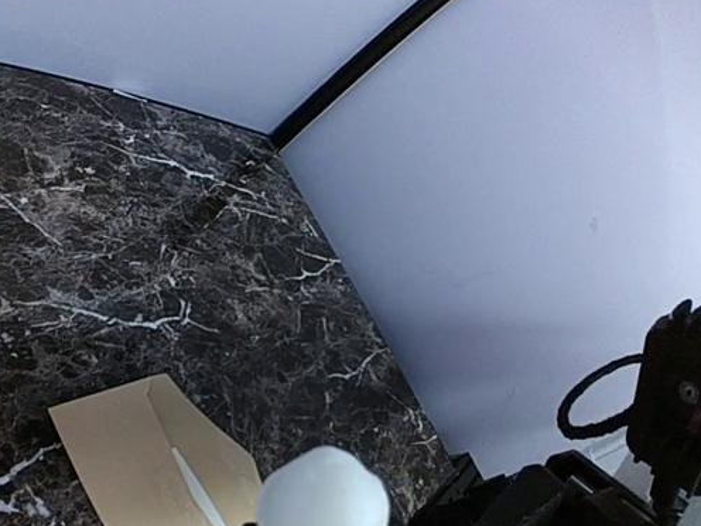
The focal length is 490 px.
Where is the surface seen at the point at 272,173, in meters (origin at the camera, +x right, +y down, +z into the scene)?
(-0.139, -0.162, 0.854)

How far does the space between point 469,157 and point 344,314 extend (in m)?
0.35

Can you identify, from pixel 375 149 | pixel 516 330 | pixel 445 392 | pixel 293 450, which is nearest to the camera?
pixel 293 450

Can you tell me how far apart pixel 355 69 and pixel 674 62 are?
59.5 cm

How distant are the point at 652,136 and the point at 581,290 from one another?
0.911 feet

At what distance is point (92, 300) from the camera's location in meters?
0.41

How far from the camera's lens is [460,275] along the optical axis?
0.83 metres

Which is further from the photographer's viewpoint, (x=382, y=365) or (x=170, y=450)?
(x=382, y=365)

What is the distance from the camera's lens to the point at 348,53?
88.6 centimetres

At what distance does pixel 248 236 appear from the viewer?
26.44 inches

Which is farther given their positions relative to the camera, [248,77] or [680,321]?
[248,77]

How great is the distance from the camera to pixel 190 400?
0.42 m

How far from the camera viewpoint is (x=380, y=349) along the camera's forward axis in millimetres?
780

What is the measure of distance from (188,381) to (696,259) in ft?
2.40

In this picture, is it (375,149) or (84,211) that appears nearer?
(84,211)

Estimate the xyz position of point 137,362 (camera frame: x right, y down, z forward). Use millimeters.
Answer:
(-194, 91, 409)

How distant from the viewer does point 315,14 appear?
74.9 centimetres

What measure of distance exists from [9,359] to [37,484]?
0.330ft

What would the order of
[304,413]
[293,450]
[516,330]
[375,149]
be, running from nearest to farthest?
[293,450], [304,413], [516,330], [375,149]

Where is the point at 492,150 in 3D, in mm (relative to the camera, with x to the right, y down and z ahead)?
(245, -193, 798)

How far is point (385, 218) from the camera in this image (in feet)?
2.96

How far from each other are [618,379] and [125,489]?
70.9 centimetres

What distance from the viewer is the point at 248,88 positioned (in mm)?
826
